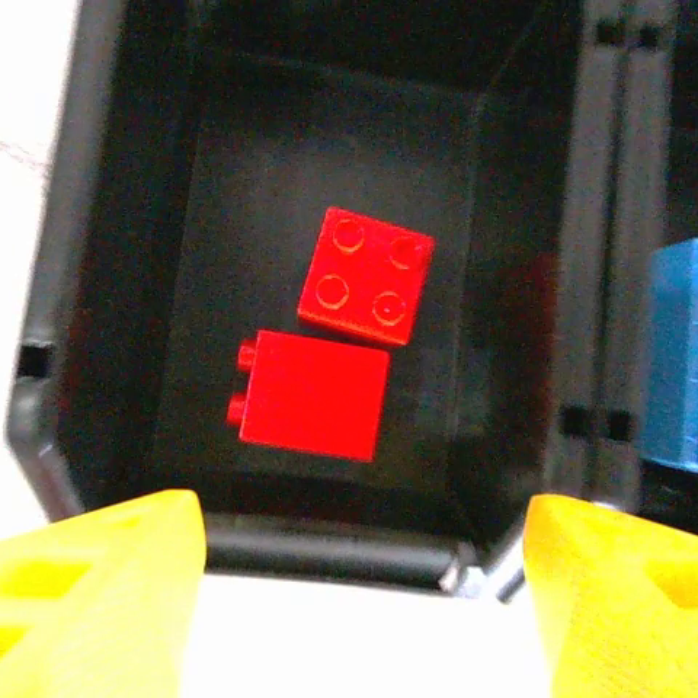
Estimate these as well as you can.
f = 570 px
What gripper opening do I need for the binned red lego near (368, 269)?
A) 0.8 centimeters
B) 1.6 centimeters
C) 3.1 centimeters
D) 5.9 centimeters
C)

